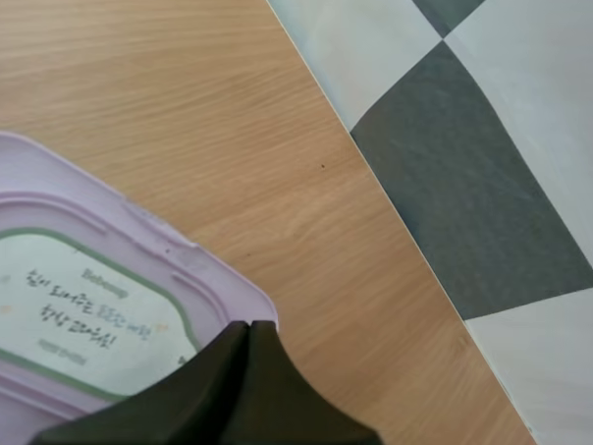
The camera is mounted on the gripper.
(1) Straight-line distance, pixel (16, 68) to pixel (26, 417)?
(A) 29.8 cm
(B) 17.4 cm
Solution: (B) 17.4 cm
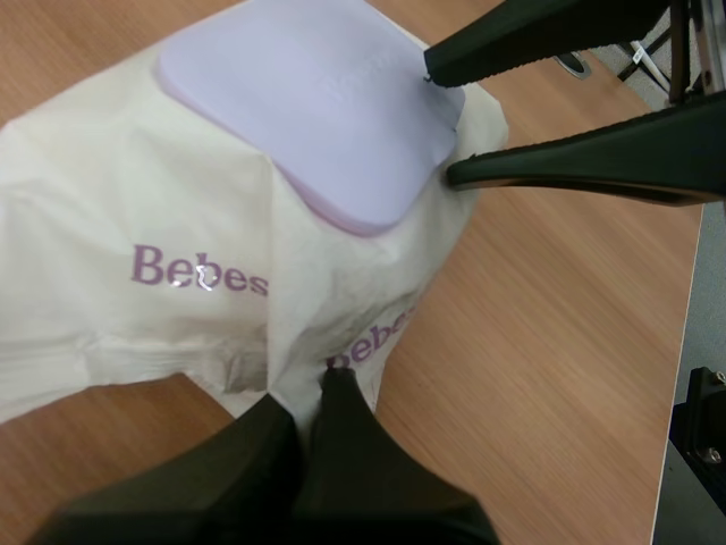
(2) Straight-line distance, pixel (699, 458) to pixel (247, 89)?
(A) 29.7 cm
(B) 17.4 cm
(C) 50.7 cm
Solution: (A) 29.7 cm
